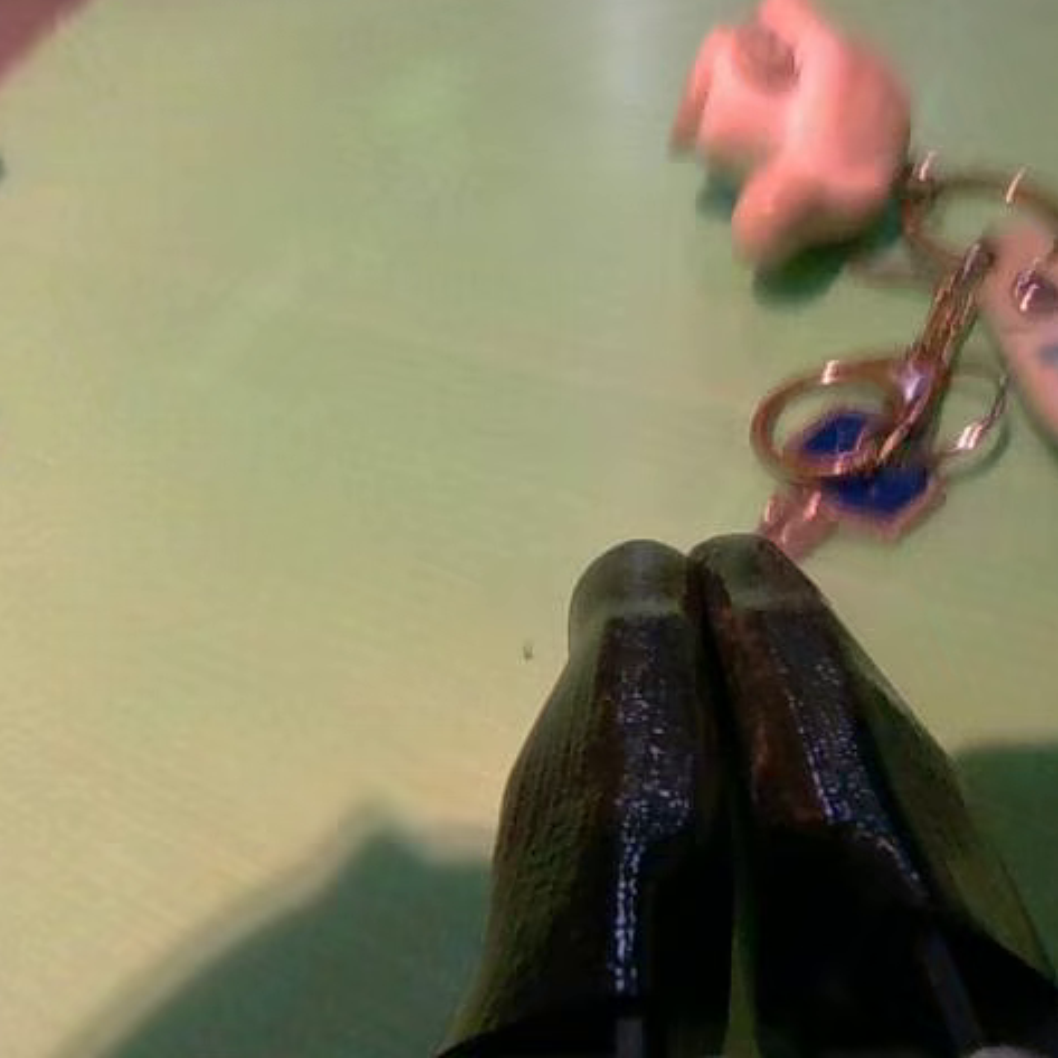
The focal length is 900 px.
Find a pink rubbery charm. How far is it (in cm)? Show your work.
Pixel: (795, 112)
Opposite edges: (734, 28), (859, 232)
Apparent size = sqrt((859 - 734)^2 + (232 - 28)^2) = 239 px
Physical size ≈ 3.9 cm
Distance = focal length * physical size / apparent size = 900 * 3.9 / 239 = 14.7 cm
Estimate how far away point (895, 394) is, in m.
0.130
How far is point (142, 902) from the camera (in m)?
0.105
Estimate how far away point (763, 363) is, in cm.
13.8
